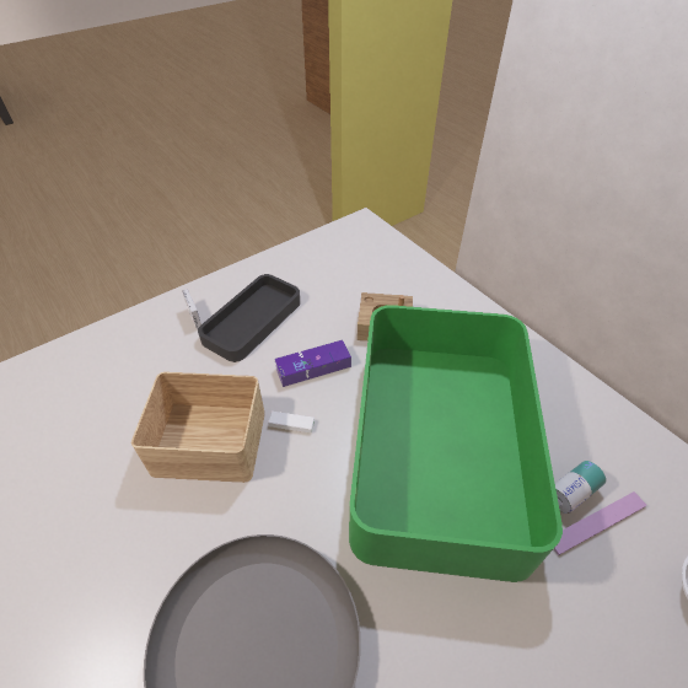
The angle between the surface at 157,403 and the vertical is 0°.
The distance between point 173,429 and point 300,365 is 183 mm.
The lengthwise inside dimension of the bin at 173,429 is 122 mm.
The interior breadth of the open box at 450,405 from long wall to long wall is 193 mm.
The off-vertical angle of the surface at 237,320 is 90°.
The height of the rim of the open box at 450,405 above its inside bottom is 83 mm.
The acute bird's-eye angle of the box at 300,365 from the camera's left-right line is 21°.
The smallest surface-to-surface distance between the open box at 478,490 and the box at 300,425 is 60 mm.
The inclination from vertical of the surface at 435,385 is 90°.
